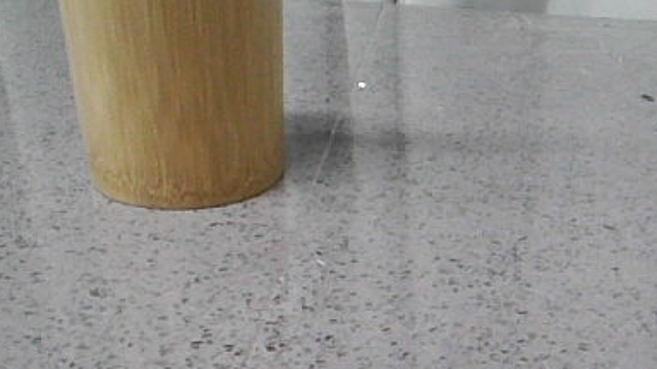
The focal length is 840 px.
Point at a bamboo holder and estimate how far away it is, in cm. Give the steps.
Pixel: (168, 36)
Opposite edges: (64, 41), (282, 41)
Span in pixels = 282 - 64 = 218 px
Physical span: about 7.8 cm
Depth = focal length * physical span / span in pixels = 840 * 7.8 / 218 = 30.1 cm
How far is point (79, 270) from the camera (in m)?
0.28
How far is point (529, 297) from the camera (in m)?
0.28
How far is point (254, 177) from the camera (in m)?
0.34
